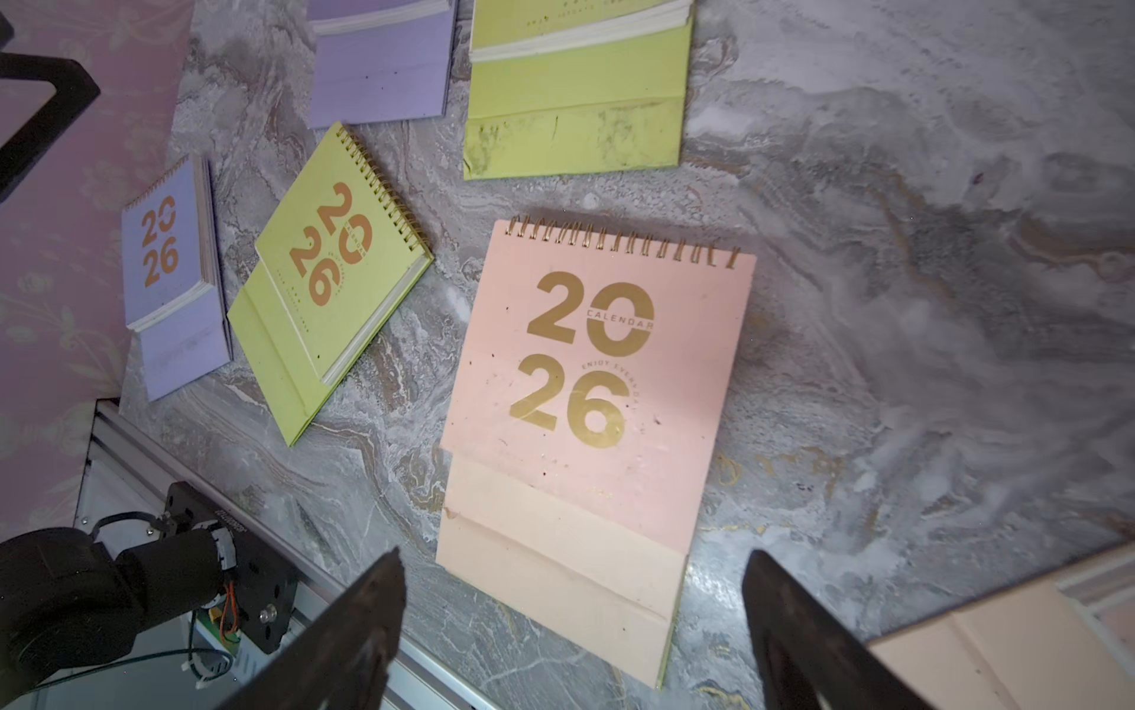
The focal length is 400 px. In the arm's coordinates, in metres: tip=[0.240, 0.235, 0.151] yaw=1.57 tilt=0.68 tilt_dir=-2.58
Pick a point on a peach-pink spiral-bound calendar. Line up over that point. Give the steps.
Peach-pink spiral-bound calendar: at (596, 356)
Where the gripper would land: (653, 484)
Offset right in the picture ≈ -0.030 m
Offset up in the picture ≈ 0.058 m
Picture right, in the arm's axes = (cos(yaw), sin(yaw)) = (cos(1.57), sin(1.57)) = (0.001, 1.000)
Picture up, in the arm's axes = (-sin(yaw), cos(yaw)) = (-1.000, 0.001)
Move = offset right × picture right + offset up × picture up = -0.030 × (0.001, 1.000) + 0.058 × (-1.000, 0.001) = (-0.058, -0.030) m
Goal = tip + move = (0.240, 0.235) + (-0.058, -0.030) = (0.182, 0.205) m
Length of the move = √((-0.058)² + (-0.030)²) = 0.065 m
Lined up already (within 0.02 m)? 0.065 ≥ 0.02, so no
